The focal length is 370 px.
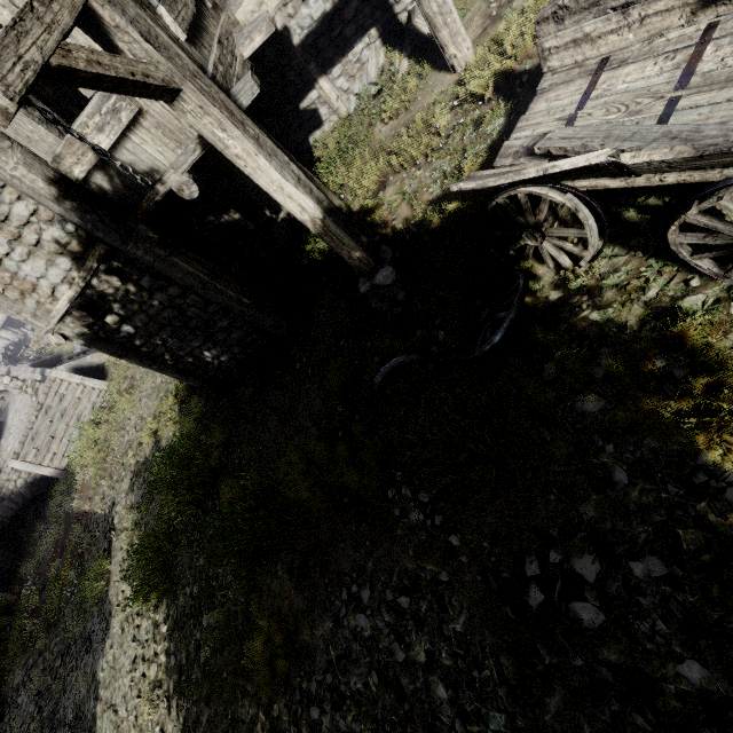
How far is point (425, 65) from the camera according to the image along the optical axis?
21.8ft

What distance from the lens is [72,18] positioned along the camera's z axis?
2242 millimetres

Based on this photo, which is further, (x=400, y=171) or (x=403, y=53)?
(x=403, y=53)

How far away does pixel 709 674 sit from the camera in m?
2.52

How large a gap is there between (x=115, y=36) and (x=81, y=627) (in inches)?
523

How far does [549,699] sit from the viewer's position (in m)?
3.05

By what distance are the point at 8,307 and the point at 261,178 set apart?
5349mm

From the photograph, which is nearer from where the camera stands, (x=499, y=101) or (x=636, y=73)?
(x=636, y=73)

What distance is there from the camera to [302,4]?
6.86 meters

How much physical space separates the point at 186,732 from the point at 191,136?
8.53 m

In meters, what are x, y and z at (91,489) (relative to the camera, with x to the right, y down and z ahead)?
(-9.22, 4.12, 12.27)

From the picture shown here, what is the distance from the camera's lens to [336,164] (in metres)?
7.42

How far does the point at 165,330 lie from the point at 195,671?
580cm

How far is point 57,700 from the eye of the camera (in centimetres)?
923

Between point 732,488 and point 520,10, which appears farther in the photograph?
point 520,10

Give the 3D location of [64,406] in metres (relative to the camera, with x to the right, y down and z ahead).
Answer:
(-12.24, 1.60, 14.86)

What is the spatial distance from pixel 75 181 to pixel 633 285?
6.44 metres

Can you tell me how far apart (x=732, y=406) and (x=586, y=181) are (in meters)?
2.16

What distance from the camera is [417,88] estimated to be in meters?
6.75

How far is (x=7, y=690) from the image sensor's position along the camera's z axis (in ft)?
35.9

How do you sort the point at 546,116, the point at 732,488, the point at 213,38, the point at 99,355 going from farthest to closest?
the point at 99,355 > the point at 213,38 > the point at 546,116 > the point at 732,488

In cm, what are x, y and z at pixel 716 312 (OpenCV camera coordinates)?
(290, -45, 304)

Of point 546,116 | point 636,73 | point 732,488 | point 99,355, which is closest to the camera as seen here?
point 732,488
